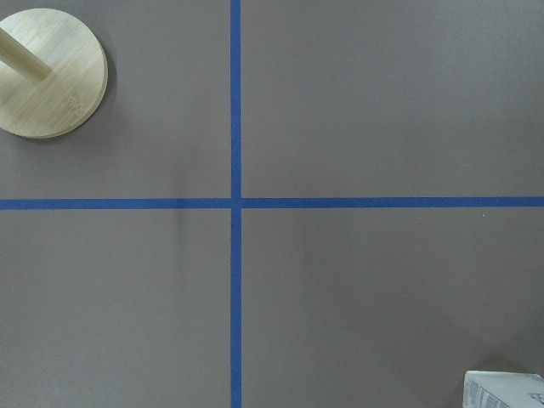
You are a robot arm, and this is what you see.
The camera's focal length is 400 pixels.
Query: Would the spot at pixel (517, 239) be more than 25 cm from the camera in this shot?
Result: yes
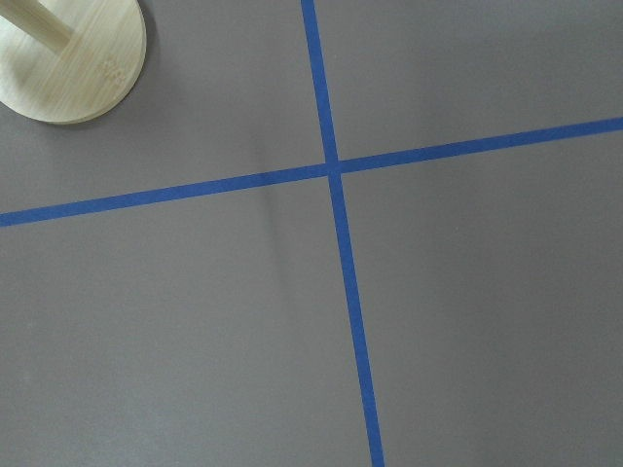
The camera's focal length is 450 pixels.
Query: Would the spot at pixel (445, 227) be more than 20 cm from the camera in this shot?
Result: yes
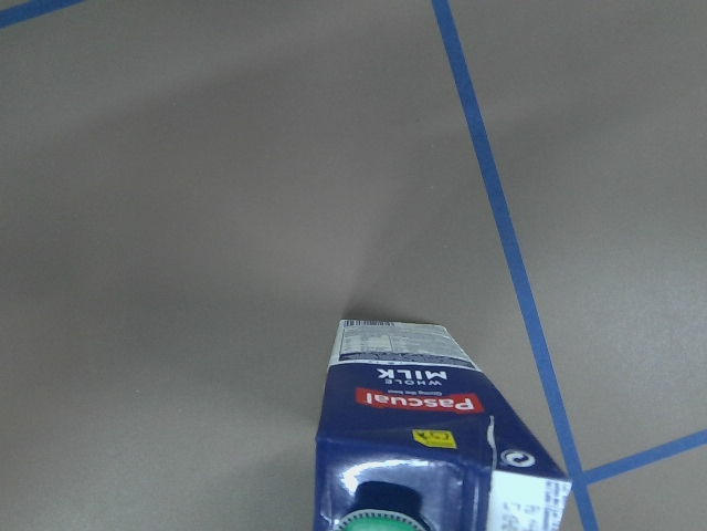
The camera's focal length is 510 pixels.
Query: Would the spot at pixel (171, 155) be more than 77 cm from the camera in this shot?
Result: no
